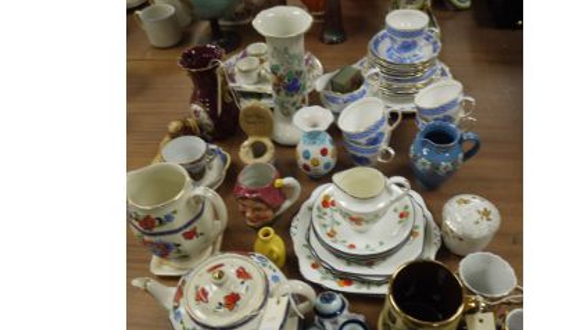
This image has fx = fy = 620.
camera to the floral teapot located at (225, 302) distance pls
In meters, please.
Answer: I'd estimate 0.738 meters.
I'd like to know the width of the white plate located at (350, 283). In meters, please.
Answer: That'd be about 0.203 meters.
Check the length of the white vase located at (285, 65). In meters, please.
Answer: around 0.228 meters
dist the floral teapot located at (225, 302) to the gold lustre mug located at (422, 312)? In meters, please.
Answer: It's about 0.253 meters.
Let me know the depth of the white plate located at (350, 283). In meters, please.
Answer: It's roughly 0.842 meters from the lens.
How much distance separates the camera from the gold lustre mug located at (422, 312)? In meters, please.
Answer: Close to 0.796 meters.
